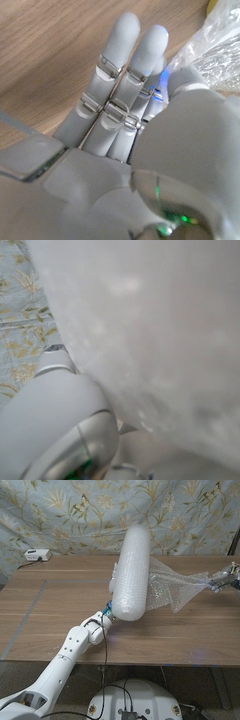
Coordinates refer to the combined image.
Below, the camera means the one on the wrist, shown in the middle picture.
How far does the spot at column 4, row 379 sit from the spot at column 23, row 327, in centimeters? Around 16.7 cm
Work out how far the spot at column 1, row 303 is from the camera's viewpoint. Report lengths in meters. Around 0.559 m
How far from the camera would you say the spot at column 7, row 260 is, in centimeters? Around 61.8 cm
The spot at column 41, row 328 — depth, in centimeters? Around 56.8 cm
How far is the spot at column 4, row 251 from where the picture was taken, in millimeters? Around 626 mm
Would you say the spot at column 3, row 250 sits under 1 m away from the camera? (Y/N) Y
